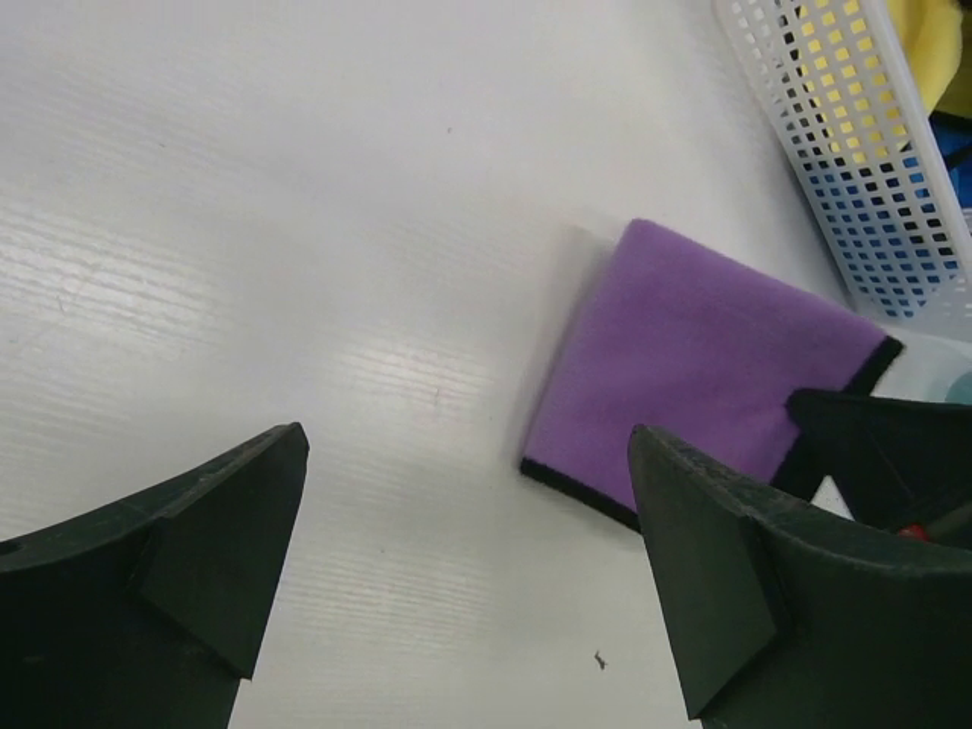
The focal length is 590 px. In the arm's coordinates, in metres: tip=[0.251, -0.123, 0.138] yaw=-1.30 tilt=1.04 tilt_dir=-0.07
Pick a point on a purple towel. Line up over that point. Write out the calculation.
Purple towel: at (693, 345)
Where the gripper would land: (332, 415)
Error right in the picture ≈ 0.167 m
Error up in the picture ≈ 0.031 m
Picture right, in the arm's axes = (cos(yaw), sin(yaw)) = (cos(-1.30), sin(-1.30)) = (0.267, -0.964)
Picture up, in the arm's axes = (-sin(yaw), cos(yaw)) = (0.964, 0.267)
Move = error right × picture right + error up × picture up = 0.167 × (0.267, -0.964) + 0.031 × (0.964, 0.267) = (0.074, -0.153) m
Goal = tip + move = (0.251, -0.123) + (0.074, -0.153) = (0.325, -0.276) m
Length of the move = √(0.074² + (-0.153)²) = 0.170 m
Already lined up (within 0.02 m)? 0.170 ≥ 0.02, so no
